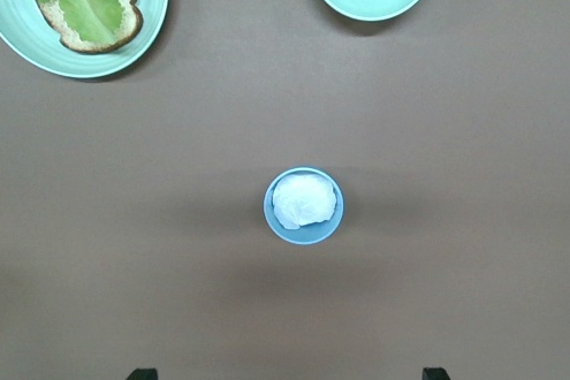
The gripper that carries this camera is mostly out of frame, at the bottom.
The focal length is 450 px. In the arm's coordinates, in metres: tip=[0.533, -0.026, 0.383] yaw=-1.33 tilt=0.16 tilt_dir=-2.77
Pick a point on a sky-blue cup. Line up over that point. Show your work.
Sky-blue cup: pixel (312, 233)
Where the gripper would land: (303, 188)
Error right in the image ≈ 0.008 m
Error up in the image ≈ -0.049 m
Image right, in the arm's axes = (cos(yaw), sin(yaw)) = (cos(-1.33), sin(-1.33)) = (0.238, -0.971)
Image up, in the arm's axes = (-sin(yaw), cos(yaw)) = (0.971, 0.238)
Move = error right × image right + error up × image up = 0.008 × (0.238, -0.971) + (-0.049) × (0.971, 0.238) = (-0.046, -0.019) m
New position = tip + move = (0.533, -0.026) + (-0.046, -0.019) = (0.487, -0.045) m
Length of the move = √((-0.046)² + (-0.019)²) = 0.050 m
Lined up before moving (within 0.02 m)? 0.050 ≥ 0.02, so no
